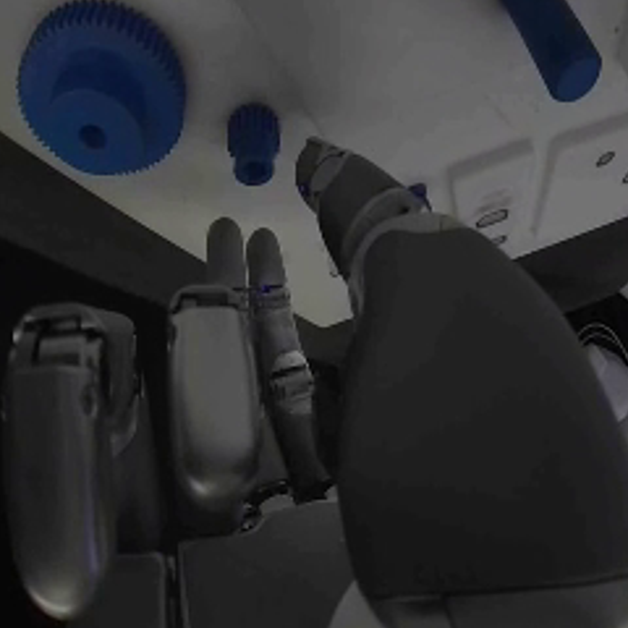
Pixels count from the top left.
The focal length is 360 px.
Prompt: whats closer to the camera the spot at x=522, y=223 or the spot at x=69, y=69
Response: The spot at x=69, y=69.

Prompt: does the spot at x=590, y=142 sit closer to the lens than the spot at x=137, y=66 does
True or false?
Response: False.

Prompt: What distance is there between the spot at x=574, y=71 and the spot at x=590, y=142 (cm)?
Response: ~13.2 cm.

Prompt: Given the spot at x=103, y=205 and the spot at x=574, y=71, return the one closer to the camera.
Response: The spot at x=574, y=71.

